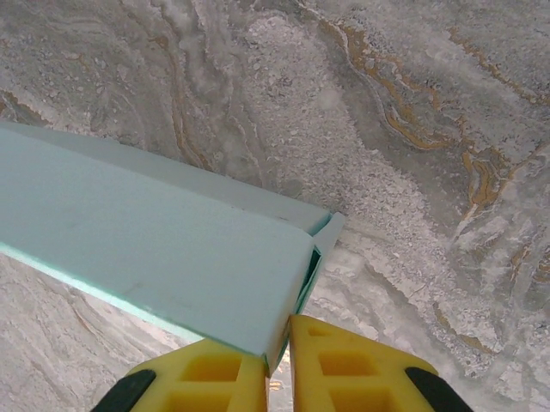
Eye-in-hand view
Question: What is the distance between the camera and pixel x=271, y=115 in inches? A rough figure will do.
Answer: Around 8 inches

Question: If I'm looking through this camera, how far away is the box at x=163, y=249 in inches? A rough figure will do.
Answer: Around 3 inches

Question: Please report the distance between the lens and pixel x=440, y=312. Answer in inches. A rough figure will do.
Answer: Around 7 inches

Question: Identify whichever of pixel x=69, y=116 and pixel x=174, y=326 lies farther from the camera.
Answer: Pixel x=69, y=116

